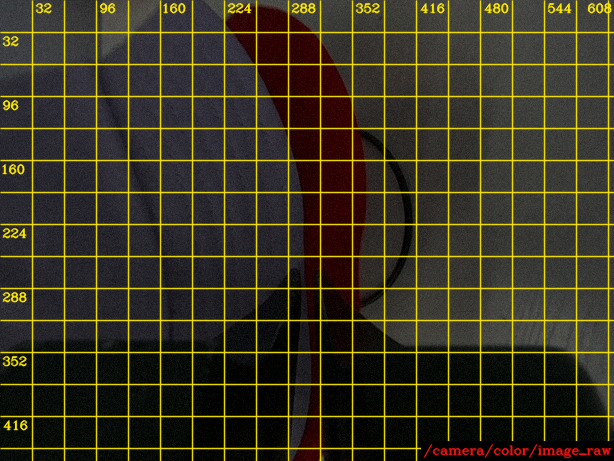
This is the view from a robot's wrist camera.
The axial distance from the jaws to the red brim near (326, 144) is 48 millimeters.
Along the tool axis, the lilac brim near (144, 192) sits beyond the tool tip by 12 millimeters.
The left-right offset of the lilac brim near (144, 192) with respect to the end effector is 57 millimeters left.
